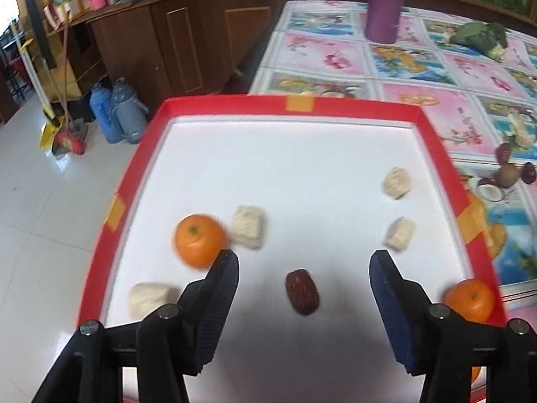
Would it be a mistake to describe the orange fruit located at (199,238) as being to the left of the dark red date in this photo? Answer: No
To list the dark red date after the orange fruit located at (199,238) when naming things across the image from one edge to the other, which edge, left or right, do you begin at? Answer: Left
